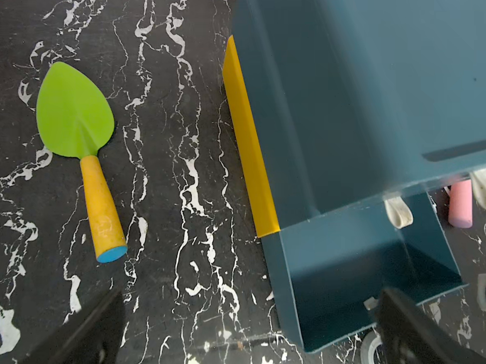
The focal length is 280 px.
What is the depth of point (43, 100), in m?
0.295
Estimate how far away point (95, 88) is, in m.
0.313
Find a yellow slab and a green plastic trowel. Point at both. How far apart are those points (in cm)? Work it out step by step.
Yellow slab: at (262, 207), depth ≈ 26.5 cm
Green plastic trowel: at (74, 114), depth ≈ 30.3 cm
Gap across the image ≈ 22.0 cm
Depth gap = 30.3 − 26.5 = 3.8 cm
Straight-line distance = √(gap across the image² + depth gap²) = √(22.0² + 3.8²) = 22.3 cm
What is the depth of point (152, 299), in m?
0.266
